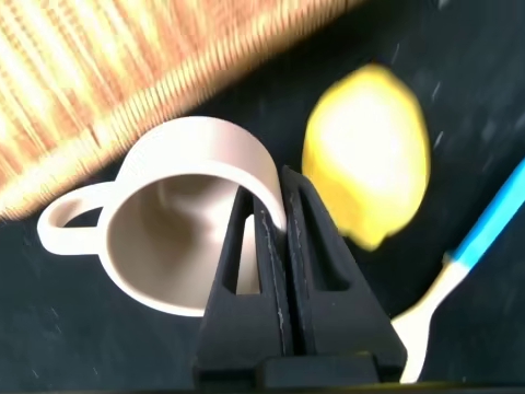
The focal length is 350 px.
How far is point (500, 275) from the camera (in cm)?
22.9
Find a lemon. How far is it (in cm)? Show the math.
Pixel: (365, 157)
Edge pixels: (330, 89), (411, 218)
Size in the image = sqrt((411 - 330)^2 + (218 - 89)^2) = 152 px
True size ≈ 7.6 cm
Distance = focal length * true size / size in the image = 350 * 7.6 / 152 = 17.5 cm
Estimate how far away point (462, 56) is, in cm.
20.0
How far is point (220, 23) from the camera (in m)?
0.201
